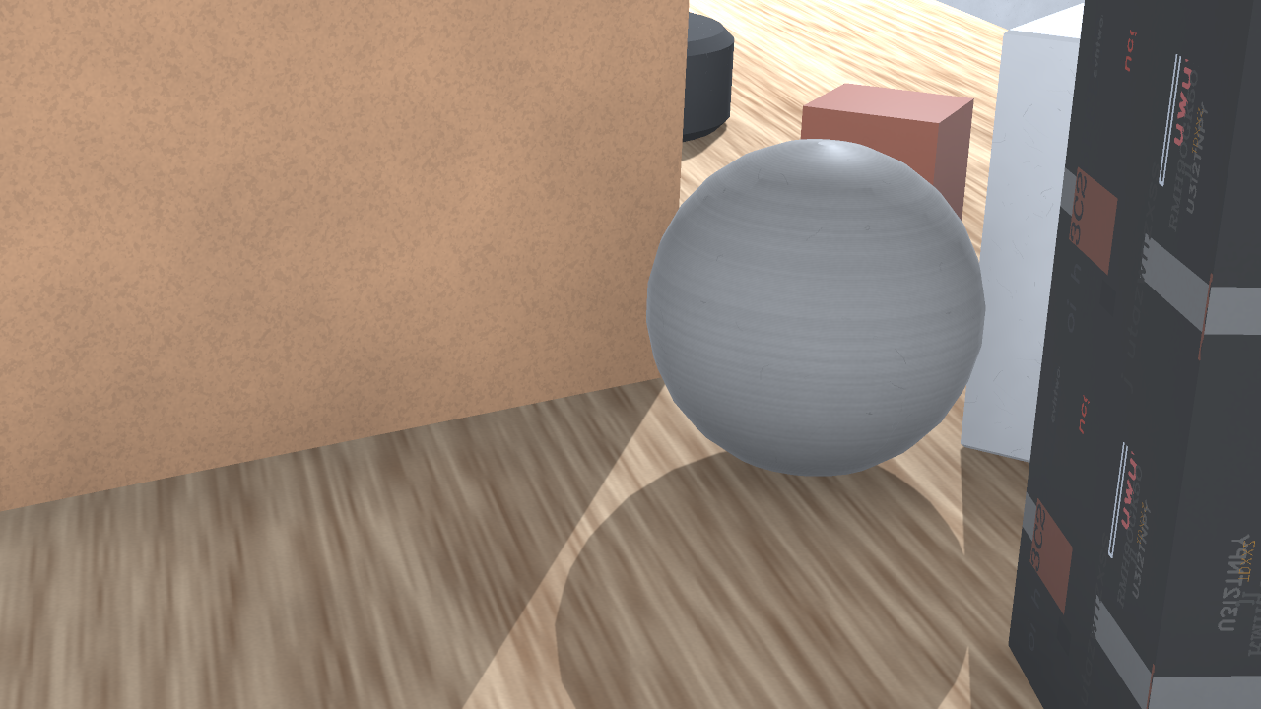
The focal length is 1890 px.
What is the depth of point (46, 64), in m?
0.329
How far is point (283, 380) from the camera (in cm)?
37.5
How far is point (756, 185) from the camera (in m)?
0.354
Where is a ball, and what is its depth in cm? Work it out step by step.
Location: (816, 307)
Edge pixels: (659, 372), (971, 243)
Size in the image = √((971 − 659)² + (372 − 243)²) = 338 px
Actual size ≈ 6.4 cm
Distance from the camera = focal length × actual size ÷ size in the image = 1890 × 6.4 ÷ 338 = 35.8 cm
